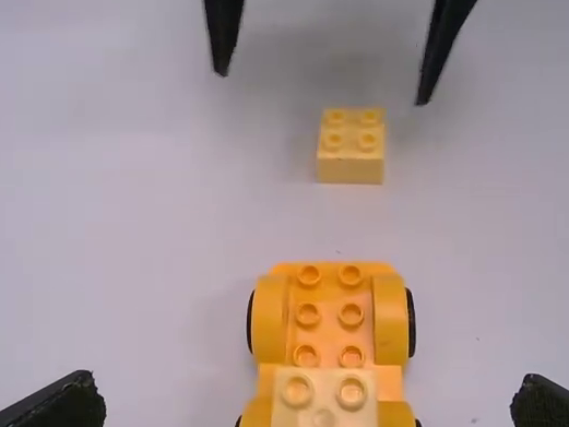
[INFO] the light yellow block at (323,423) forward separation from fingertips along the approach axis: 0.018 m
[INFO] lateral gap from the fingertips to the light yellow block at (323,423): 0.005 m to the right
